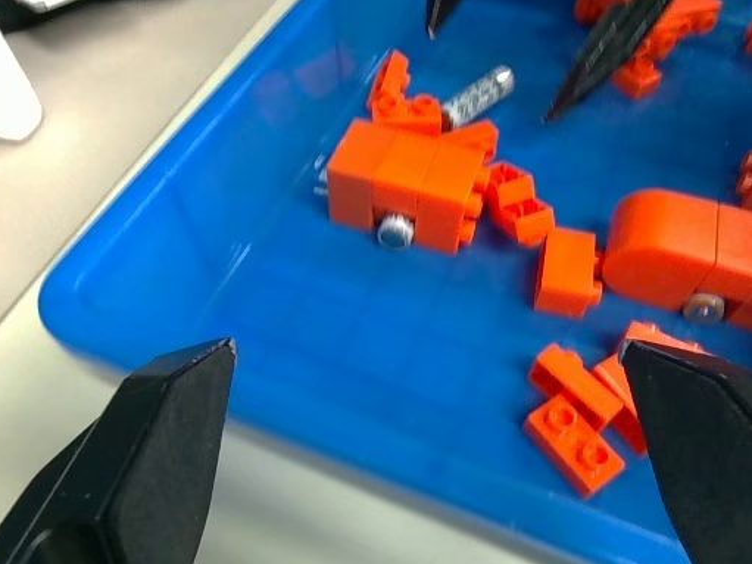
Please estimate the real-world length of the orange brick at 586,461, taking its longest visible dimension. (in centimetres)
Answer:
2.9 centimeters
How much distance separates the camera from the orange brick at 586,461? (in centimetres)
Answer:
17.1 centimeters
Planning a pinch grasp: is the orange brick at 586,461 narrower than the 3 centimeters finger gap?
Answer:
Yes
